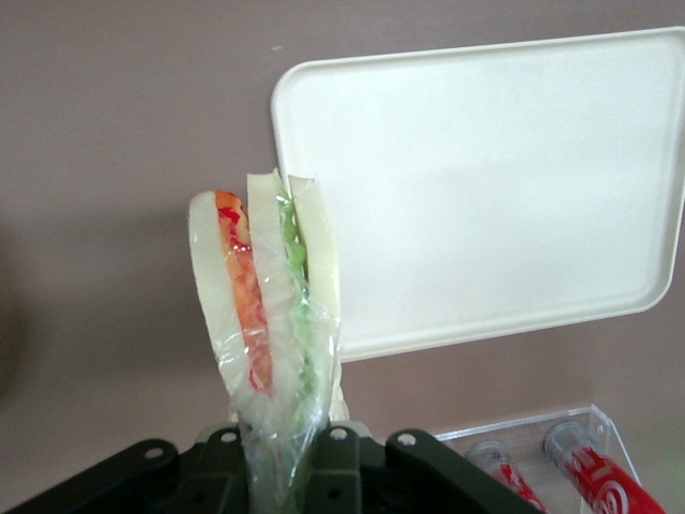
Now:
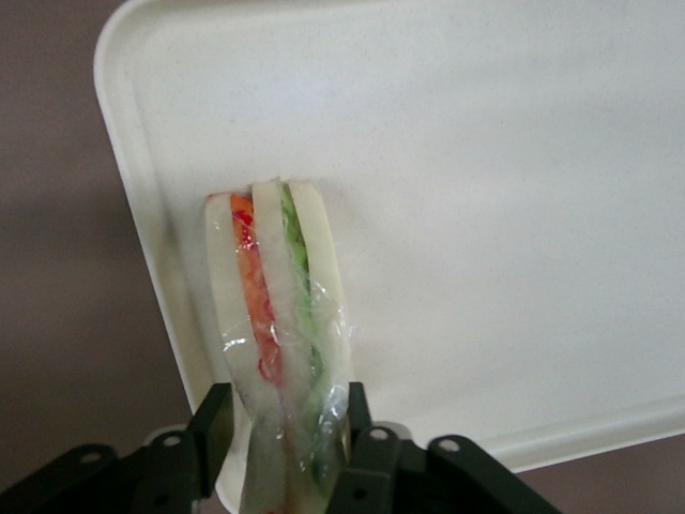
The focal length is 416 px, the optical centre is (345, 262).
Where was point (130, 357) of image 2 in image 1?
hidden
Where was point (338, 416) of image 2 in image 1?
moved
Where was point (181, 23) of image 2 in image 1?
[311, 76]
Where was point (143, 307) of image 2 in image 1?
hidden
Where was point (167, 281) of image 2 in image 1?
hidden
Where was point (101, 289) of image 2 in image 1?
hidden
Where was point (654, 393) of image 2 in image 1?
[566, 300]
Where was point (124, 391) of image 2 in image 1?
hidden
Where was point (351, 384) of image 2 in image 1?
on the gripper
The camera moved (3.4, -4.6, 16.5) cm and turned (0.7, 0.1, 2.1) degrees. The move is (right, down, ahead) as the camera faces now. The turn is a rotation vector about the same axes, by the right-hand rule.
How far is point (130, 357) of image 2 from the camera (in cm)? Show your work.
Match in image 1: hidden, so can't triangulate
Estimated depth ≈ 20.4 cm
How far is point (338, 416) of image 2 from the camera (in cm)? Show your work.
Match in image 1: it moved, so can't triangulate
Estimated depth ≈ 13.8 cm
